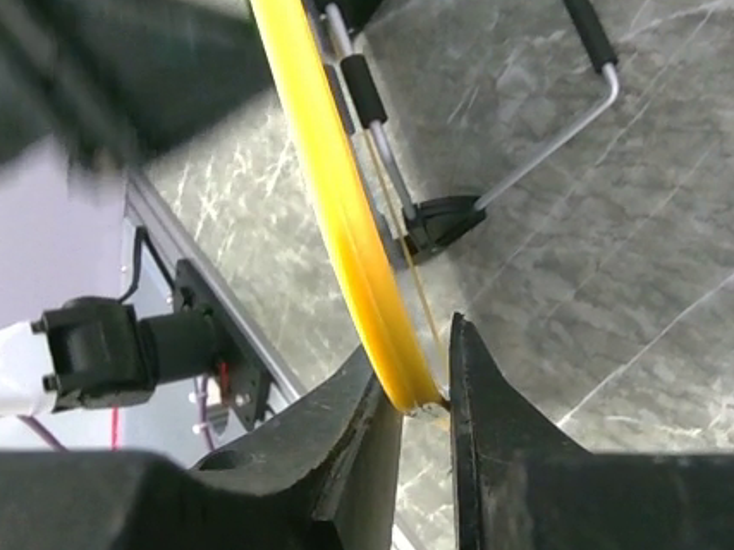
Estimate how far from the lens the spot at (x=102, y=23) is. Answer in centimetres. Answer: 24.4 cm
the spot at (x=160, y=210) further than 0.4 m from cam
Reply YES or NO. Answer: YES
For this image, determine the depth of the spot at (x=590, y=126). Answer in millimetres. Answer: 282 mm
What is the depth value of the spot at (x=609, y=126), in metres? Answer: 0.273 m
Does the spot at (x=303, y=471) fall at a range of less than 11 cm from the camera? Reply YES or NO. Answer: YES
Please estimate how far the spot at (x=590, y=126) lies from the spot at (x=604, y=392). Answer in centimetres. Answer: 11.9 cm
